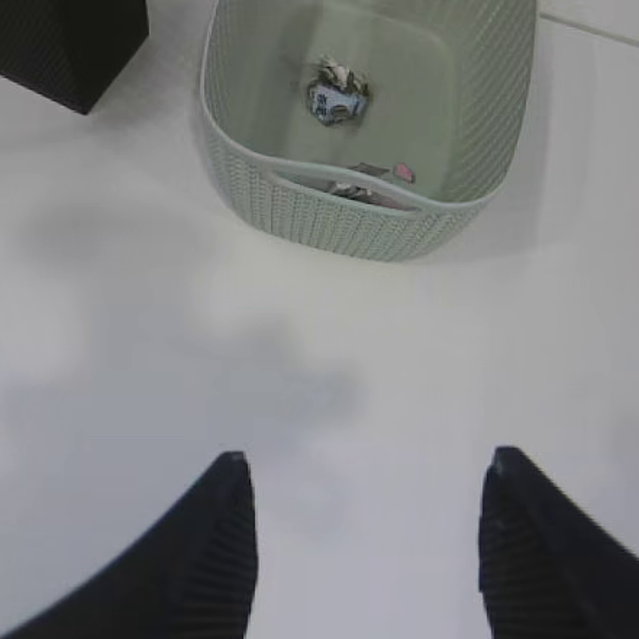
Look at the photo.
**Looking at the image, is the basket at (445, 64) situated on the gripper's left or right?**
Right!

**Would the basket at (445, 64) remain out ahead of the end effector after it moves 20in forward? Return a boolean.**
False

